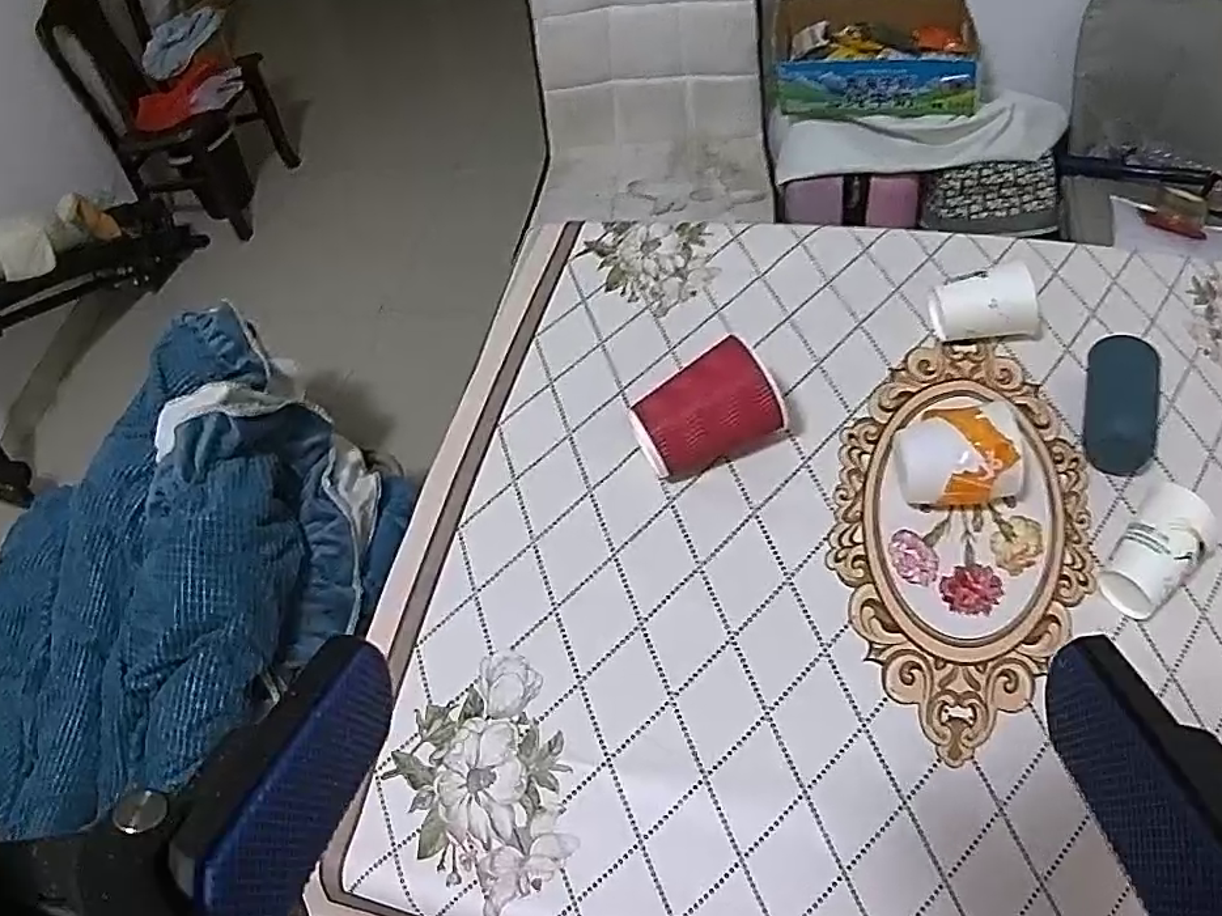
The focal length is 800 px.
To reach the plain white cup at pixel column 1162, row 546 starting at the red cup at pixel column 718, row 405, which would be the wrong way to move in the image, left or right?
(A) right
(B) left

B

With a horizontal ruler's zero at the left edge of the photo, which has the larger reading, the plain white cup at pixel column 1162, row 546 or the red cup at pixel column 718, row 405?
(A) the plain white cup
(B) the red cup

A

